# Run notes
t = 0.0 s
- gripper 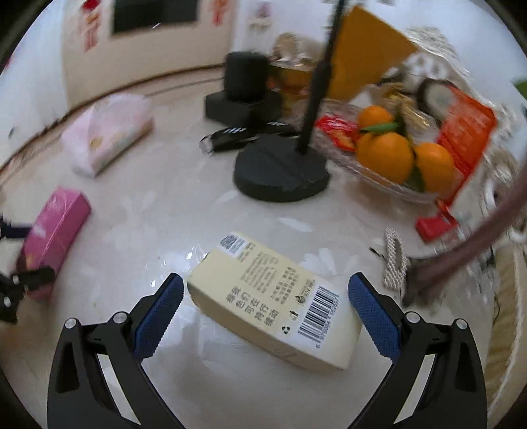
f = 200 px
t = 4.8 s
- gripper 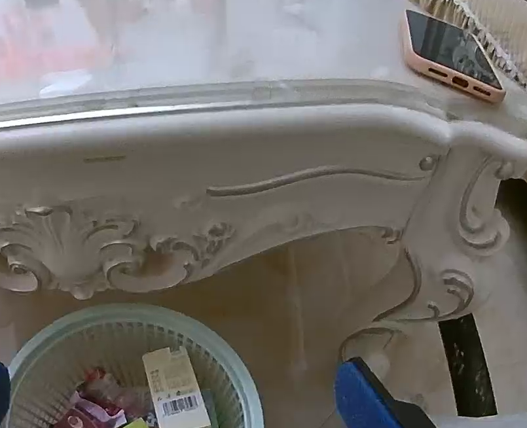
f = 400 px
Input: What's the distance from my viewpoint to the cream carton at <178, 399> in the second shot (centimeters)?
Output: Roughly 33.8 cm
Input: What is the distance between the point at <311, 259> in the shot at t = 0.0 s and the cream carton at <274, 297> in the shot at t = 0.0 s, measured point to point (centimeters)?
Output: Roughly 7.6 cm
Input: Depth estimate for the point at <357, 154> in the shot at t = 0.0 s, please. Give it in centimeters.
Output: Roughly 22.0 cm
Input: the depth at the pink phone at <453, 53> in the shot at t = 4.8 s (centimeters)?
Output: Roughly 26.2 cm
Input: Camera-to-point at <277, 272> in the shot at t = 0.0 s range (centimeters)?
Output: Roughly 11.5 cm
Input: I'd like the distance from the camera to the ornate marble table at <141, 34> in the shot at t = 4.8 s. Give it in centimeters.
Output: Roughly 24.5 cm
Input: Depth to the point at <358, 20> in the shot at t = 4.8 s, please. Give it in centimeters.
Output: Roughly 31.3 cm
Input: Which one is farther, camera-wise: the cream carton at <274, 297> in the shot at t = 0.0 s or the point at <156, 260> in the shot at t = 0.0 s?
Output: The point at <156, 260> in the shot at t = 0.0 s
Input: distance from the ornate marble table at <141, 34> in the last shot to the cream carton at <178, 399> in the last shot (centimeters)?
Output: Roughly 31.0 cm
